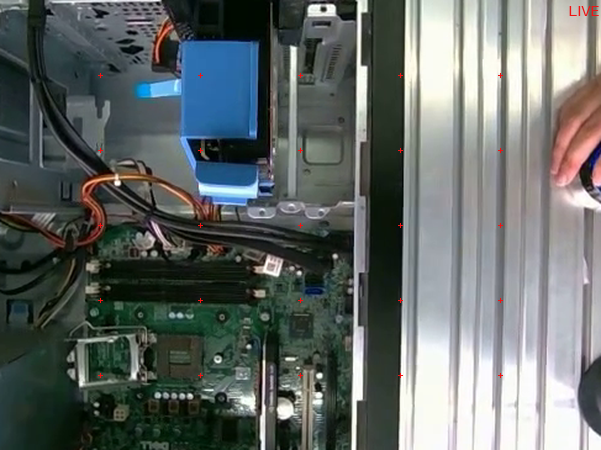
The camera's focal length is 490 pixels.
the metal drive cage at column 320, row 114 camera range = 44.9 centimetres
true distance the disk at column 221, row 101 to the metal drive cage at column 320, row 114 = 34.0 centimetres
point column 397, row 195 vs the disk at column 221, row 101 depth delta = 16.4 centimetres
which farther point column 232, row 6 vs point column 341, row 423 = point column 341, row 423
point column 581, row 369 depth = 46.5 centimetres
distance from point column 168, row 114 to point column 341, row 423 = 32.4 centimetres
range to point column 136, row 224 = 43.3 centimetres
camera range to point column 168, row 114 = 44.9 centimetres
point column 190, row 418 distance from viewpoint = 43.9 centimetres
